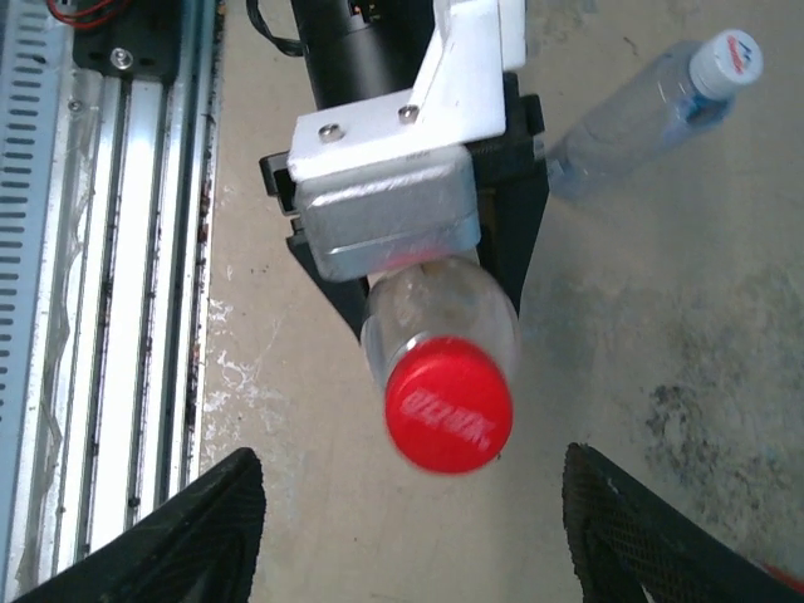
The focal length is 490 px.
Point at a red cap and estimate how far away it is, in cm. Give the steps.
Pixel: (447, 396)
Edges: (449, 337), (449, 472)
Span in the image = 472 − 337 = 135 px
Physical span ≈ 3.2 cm
Distance = focal length × physical span ÷ span in the image = 490 × 3.2 ÷ 135 = 11.6 cm
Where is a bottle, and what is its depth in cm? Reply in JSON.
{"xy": [682, 94], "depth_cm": 28.1}
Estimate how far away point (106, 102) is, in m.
0.370
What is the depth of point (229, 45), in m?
0.393
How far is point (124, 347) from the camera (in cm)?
35.5
